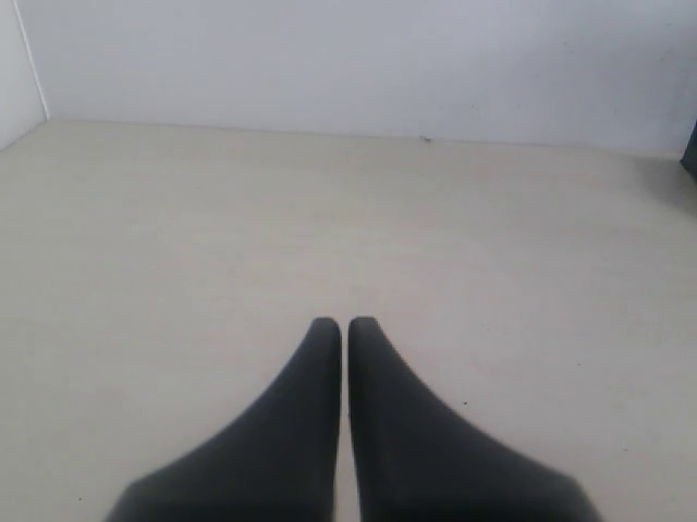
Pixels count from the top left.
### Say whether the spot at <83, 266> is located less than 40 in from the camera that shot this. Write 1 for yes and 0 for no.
1

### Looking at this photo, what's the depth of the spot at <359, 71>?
It's roughly 25.8 in from the lens.

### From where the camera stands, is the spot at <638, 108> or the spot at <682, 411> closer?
Closer: the spot at <682, 411>

